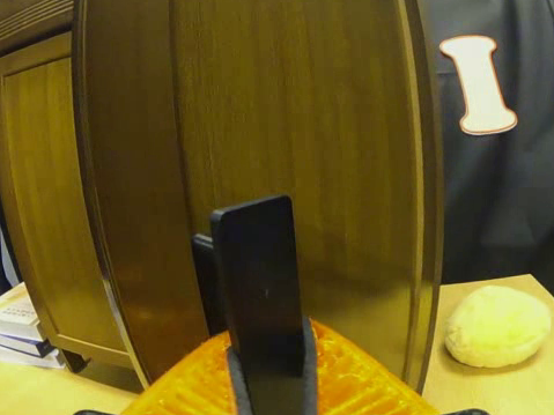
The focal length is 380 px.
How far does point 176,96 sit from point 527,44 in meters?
1.13

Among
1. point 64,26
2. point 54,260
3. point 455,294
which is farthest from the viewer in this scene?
point 455,294

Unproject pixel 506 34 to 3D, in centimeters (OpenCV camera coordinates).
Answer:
(67.5, -55.2, 82.3)

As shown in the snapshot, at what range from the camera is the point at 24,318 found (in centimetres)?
54.5

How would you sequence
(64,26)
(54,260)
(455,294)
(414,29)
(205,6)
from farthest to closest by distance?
(455,294)
(54,260)
(64,26)
(414,29)
(205,6)

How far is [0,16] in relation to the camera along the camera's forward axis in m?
0.36

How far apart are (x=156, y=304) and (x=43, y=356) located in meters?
0.63

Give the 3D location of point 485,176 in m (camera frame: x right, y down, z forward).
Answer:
(0.575, -0.084, 0.913)

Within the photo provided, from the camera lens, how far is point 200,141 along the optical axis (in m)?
0.15

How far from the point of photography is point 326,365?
110mm

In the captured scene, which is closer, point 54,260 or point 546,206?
point 54,260

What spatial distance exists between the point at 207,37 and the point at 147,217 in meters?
0.09

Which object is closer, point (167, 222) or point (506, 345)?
point (167, 222)

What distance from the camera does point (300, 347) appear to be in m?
0.13

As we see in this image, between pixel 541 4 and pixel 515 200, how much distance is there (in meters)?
0.70

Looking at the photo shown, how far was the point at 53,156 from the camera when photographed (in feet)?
1.28

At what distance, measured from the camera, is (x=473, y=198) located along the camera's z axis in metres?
0.93

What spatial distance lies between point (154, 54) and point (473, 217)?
102.0cm

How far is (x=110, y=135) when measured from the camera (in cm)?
12.1

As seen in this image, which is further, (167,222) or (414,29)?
(414,29)

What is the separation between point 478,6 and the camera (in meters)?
0.83

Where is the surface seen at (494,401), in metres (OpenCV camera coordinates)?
(0.318, 0.343, 0.415)

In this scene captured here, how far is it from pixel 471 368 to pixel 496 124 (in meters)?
0.72
